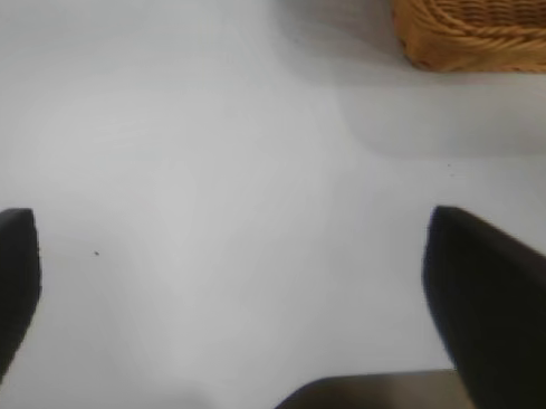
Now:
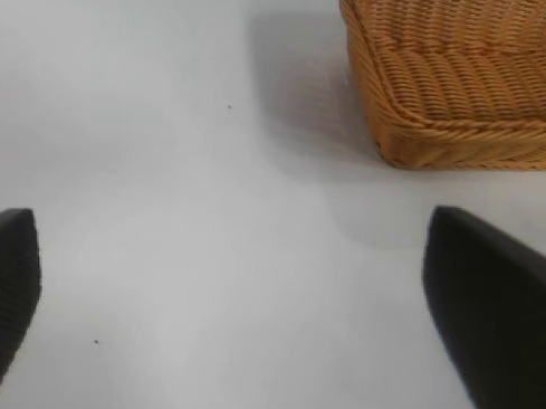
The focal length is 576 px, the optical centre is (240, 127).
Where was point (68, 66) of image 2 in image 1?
out of view
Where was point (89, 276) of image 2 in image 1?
[86, 184]
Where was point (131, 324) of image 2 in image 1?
[131, 236]
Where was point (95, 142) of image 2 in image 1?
[88, 33]
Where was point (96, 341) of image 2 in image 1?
[96, 252]
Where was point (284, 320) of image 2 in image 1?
[291, 234]
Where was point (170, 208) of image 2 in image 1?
[172, 111]
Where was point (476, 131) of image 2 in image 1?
[522, 39]
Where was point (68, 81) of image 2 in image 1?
out of view
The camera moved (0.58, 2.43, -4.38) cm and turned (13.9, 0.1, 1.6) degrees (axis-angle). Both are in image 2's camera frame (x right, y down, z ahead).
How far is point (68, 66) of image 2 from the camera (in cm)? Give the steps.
In image 1: out of view, so can't triangulate
Depth by eye ≈ 49.9 cm
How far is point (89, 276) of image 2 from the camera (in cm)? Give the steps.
In image 1: (86, 184)
Lens distortion: small
With the camera's turn undone = (86, 184) rotated by (-13.9, -0.1, -1.6) degrees = (80, 336)
Disparity in y = 336 - 276 = 60 px
Pixels from centre = 336 - 127 = 209 px
Depth = (focal length × move down - pixels from centre × move ahead) / disparity = (576 × 2.43 - 209 × (-4.38)) / 60 = (1399.68 - (-915.42)) / 60 = 2315.1 / 60 = 38.6 cm
